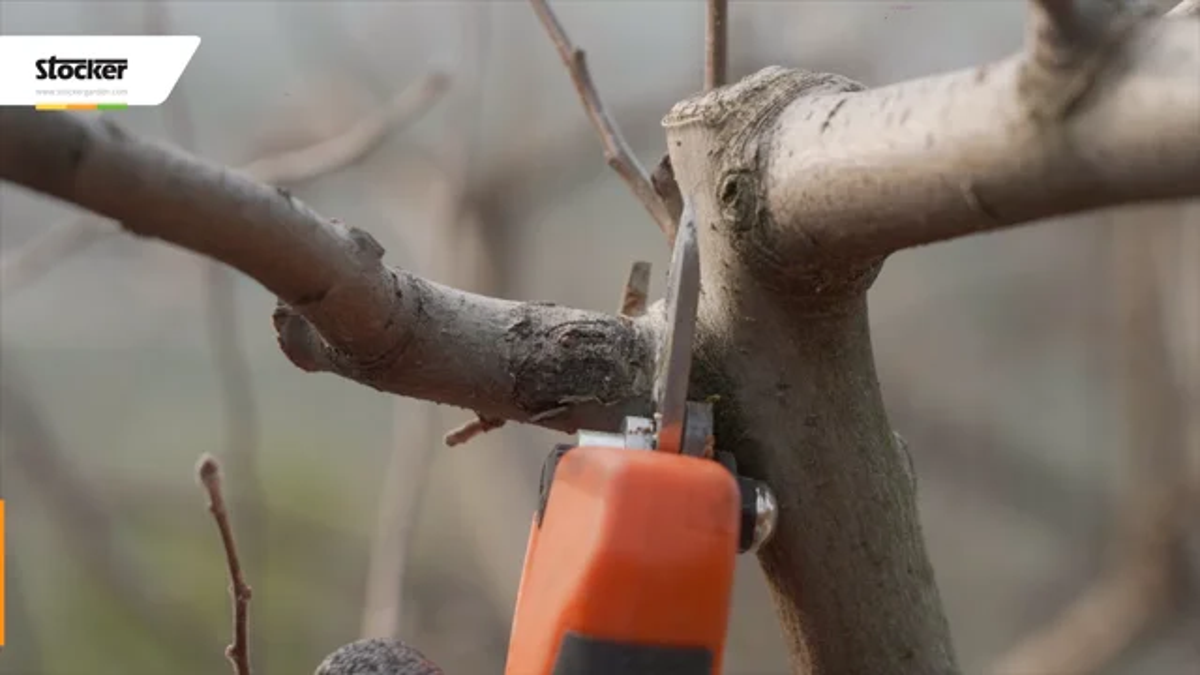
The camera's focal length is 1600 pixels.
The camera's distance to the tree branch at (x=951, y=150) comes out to 32.0 cm.
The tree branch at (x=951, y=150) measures 3.2 cm across.
